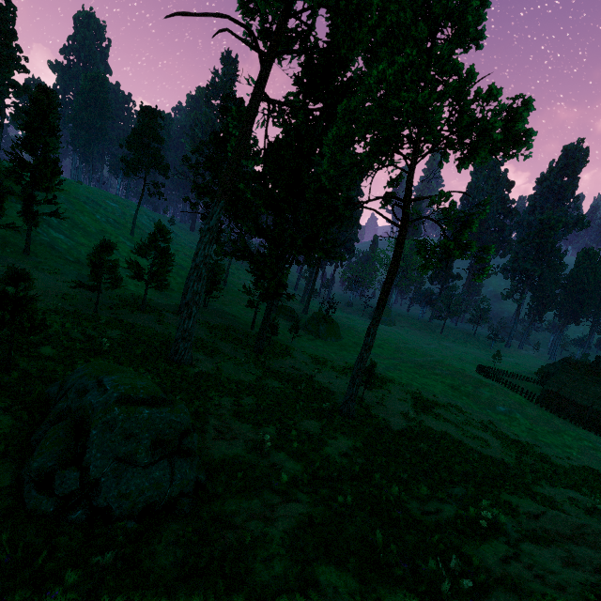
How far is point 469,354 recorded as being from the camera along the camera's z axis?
6969 centimetres

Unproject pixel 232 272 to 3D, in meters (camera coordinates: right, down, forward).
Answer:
(-17.90, -7.28, 79.00)

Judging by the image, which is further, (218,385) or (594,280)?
(594,280)

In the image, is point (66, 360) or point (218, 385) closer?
point (66, 360)

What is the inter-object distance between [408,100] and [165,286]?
87.7 ft

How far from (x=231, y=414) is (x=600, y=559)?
1388 centimetres

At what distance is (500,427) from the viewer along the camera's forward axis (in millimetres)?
31172

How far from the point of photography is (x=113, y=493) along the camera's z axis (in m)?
6.50

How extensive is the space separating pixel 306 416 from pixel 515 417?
3080 centimetres

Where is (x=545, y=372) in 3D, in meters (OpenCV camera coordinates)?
(46.83, 13.75, 57.53)

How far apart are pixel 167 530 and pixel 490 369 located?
67.3 m

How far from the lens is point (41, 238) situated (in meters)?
36.3

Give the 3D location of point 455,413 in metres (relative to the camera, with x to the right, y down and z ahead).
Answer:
(15.80, 11.50, 30.55)

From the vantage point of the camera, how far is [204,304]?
1719 inches

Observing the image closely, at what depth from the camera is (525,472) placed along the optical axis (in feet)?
63.1

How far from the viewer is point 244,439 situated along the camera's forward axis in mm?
12062

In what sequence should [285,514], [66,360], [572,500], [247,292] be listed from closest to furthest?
[285,514] → [66,360] → [572,500] → [247,292]

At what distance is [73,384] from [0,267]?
27652 mm

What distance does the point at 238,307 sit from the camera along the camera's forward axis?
2130 inches

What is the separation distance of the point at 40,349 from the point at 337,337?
41.9m

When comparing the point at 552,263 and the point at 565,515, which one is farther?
the point at 552,263

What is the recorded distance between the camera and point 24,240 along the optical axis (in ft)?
114

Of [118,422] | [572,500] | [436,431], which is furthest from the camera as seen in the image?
[436,431]
